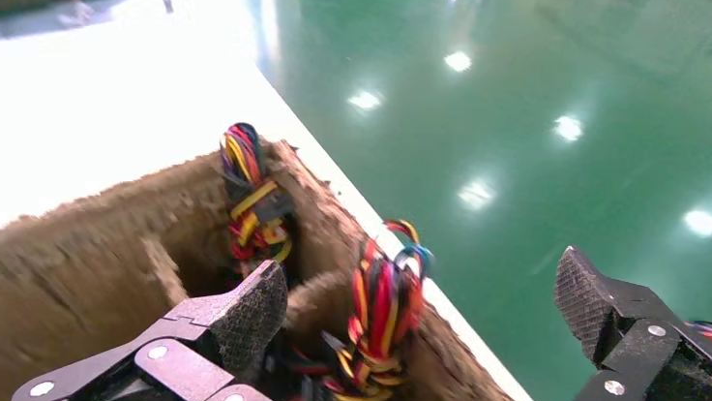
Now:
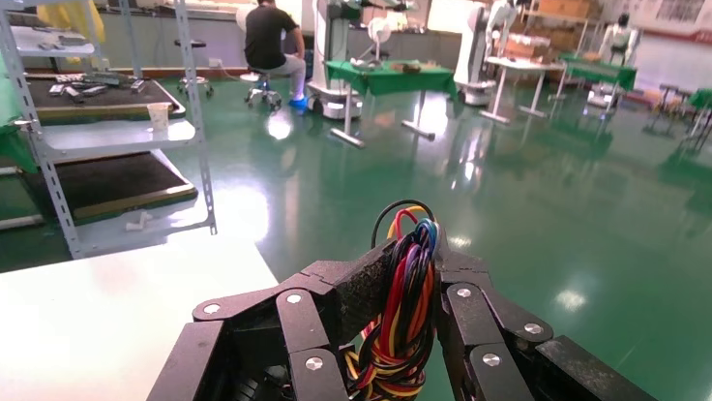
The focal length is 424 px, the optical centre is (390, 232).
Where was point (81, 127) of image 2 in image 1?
out of view
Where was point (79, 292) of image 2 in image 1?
[3, 83]
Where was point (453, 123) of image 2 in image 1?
out of view
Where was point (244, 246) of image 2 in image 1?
[211, 27]
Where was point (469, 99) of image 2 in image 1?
out of view
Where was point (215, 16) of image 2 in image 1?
out of view
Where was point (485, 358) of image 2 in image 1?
on the gripper
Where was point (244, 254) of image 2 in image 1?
[212, 36]
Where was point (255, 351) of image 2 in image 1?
on the gripper
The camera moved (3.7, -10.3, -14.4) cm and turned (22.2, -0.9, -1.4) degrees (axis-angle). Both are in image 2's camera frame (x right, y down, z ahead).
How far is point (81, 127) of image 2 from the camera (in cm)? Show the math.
Same point in image 1: out of view, so can't triangulate
Estimated depth ≈ 146.5 cm
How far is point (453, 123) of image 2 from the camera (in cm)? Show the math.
Same point in image 1: out of view, so can't triangulate
Estimated depth ≈ 472.1 cm
